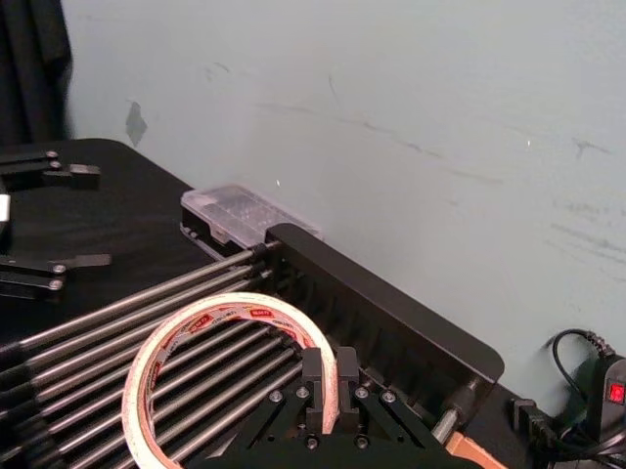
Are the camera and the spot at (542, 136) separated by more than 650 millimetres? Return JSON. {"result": false}
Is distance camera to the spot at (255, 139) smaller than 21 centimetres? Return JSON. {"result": false}
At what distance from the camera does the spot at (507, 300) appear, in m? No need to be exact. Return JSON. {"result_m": 0.33}
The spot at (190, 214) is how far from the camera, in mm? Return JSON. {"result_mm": 448}
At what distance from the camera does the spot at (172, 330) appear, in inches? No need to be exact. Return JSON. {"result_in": 7}
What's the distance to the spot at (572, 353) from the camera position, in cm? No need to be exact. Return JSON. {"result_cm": 30}
